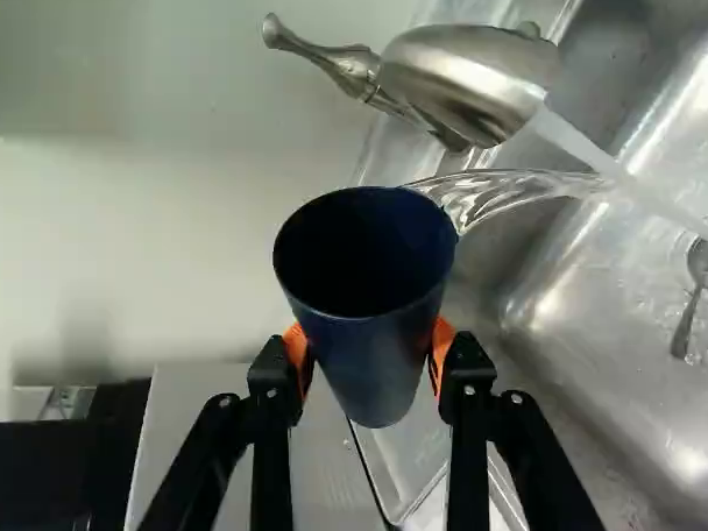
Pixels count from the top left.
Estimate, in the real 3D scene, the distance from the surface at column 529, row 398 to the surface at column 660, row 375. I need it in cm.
Roughly 37.3 centimetres.

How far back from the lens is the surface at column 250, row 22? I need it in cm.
Roughly 32.6 centimetres from the viewpoint.

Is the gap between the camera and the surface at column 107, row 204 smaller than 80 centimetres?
Yes

